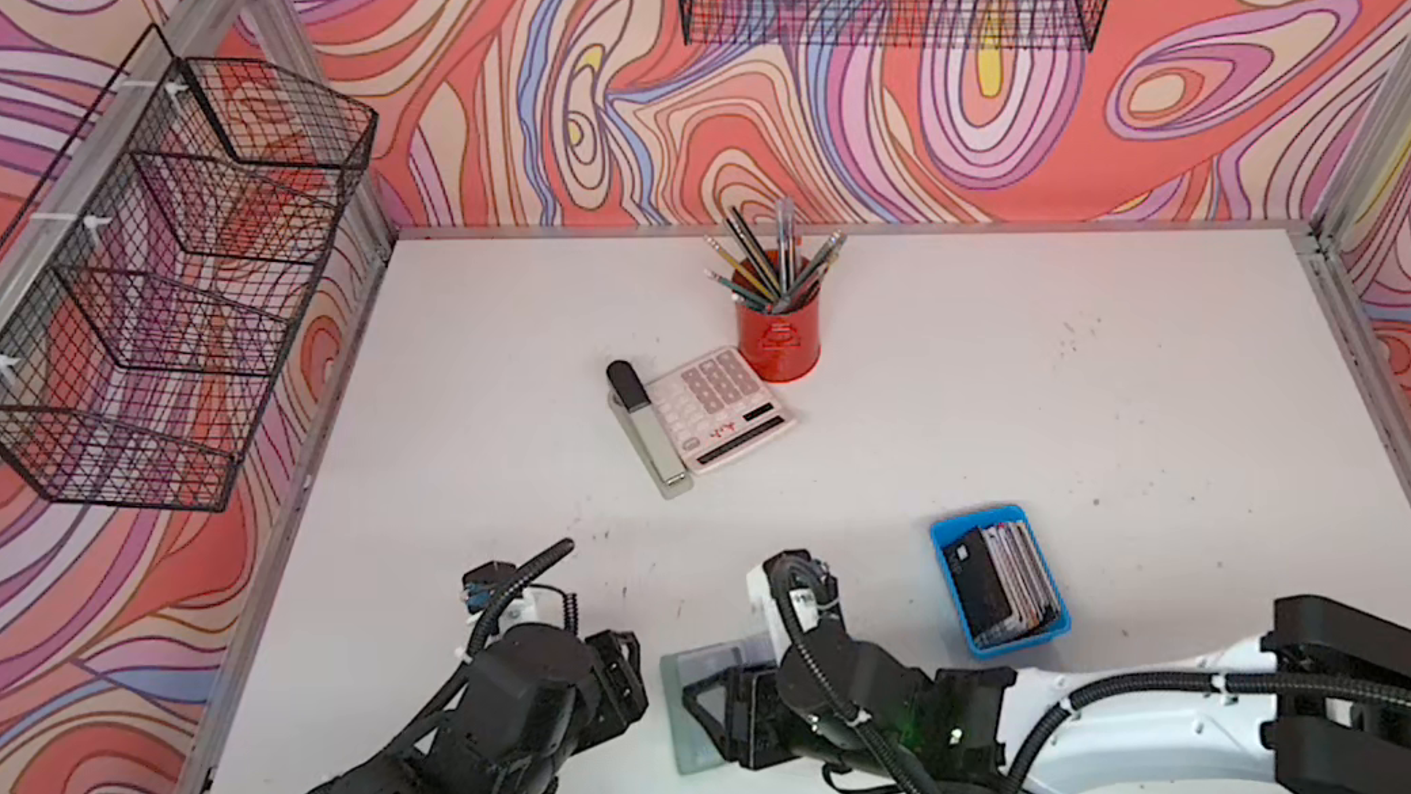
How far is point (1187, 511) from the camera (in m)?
0.999
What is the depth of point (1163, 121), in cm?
117.9
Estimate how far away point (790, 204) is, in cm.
125.9
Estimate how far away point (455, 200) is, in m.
1.246
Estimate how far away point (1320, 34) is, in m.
1.091
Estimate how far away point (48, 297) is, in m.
0.682
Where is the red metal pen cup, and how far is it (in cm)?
(784, 348), 104.6 cm
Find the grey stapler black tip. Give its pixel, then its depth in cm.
(627, 394), 102.2 cm
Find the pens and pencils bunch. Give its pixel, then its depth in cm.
(783, 284), 106.3 cm
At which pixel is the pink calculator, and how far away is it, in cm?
(714, 410), 103.7 cm
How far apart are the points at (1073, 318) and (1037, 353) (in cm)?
7.0
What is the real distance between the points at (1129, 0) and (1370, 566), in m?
0.619
